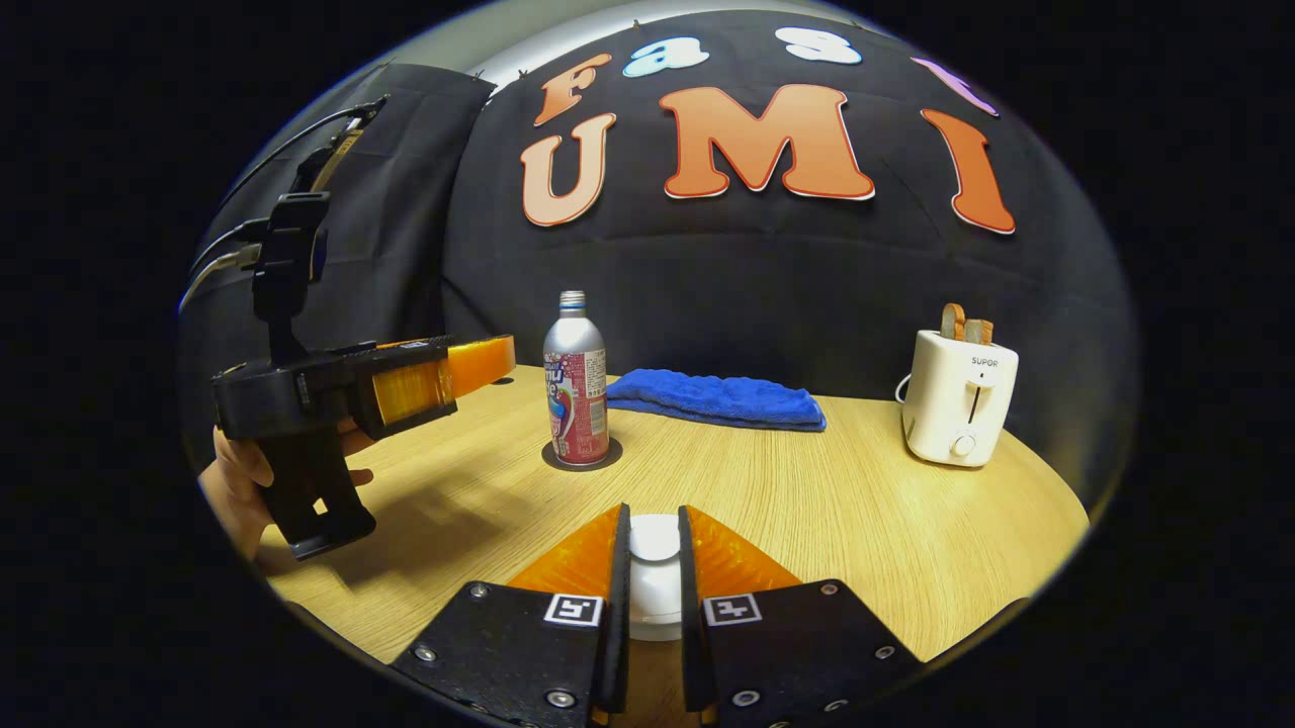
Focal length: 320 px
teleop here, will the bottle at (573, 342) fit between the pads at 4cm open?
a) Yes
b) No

b

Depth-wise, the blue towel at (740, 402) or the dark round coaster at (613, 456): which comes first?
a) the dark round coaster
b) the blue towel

a

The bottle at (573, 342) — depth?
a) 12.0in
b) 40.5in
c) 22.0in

a

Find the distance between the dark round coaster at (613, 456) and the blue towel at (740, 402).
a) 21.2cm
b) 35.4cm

a

